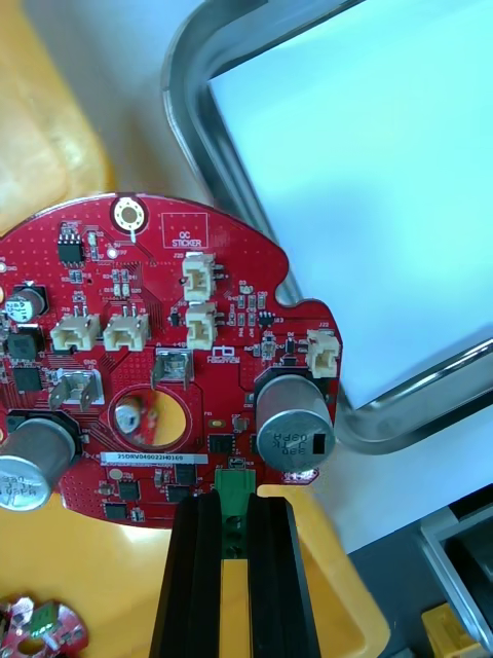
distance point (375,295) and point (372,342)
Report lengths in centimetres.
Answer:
roughly 3.1 centimeters
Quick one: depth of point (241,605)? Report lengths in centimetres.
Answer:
roughly 30.1 centimeters
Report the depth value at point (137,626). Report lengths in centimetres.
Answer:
roughly 30.6 centimeters
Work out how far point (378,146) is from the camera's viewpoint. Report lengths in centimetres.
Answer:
roughly 22.0 centimeters
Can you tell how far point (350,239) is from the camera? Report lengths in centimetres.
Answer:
roughly 23.4 centimeters
